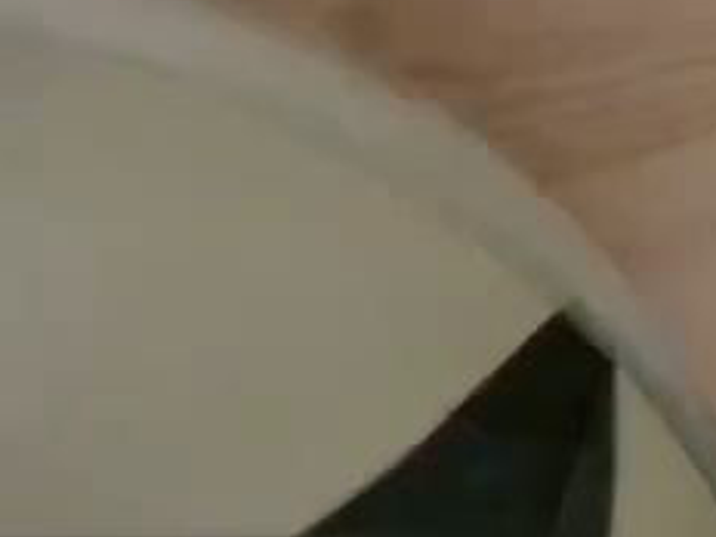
> Tell me the distance from the viewpoint to pixel column 674, row 273. Report lengths in metres.
0.143
> How far apart are the pale yellow bowl seen at column 66, row 316 and pixel column 655, row 26 in real space, point to point, in metres?
0.091
> how far pixel column 266, row 23 from pixel column 674, row 273
Report lengths in metres.
0.067
> the pale yellow bowl seen at column 66, row 316 further than 0.3 meters from cam
Reply YES or NO.
NO
> the camera and pixel column 655, row 26 less than 0.083 meters apart? Reply YES or NO.
NO
